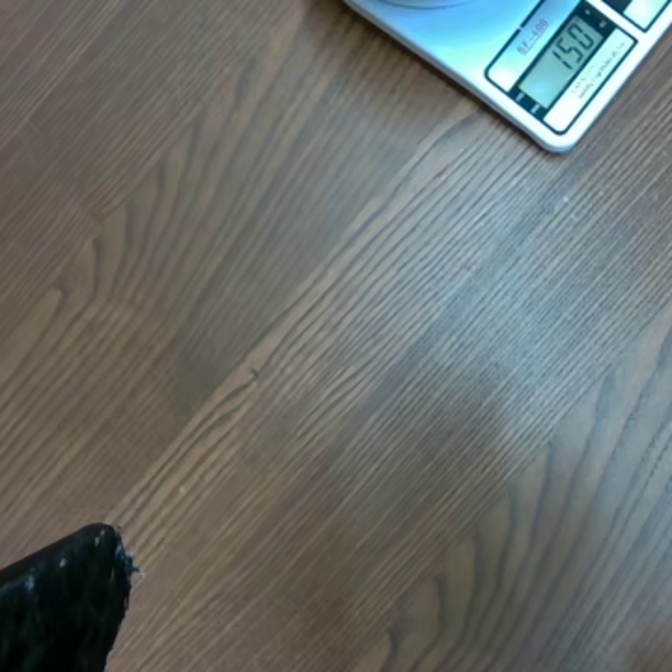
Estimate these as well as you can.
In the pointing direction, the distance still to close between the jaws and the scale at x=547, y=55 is 29.2 cm.
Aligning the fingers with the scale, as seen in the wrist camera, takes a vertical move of 6.6 cm up.
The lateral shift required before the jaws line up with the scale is 7.1 cm right.
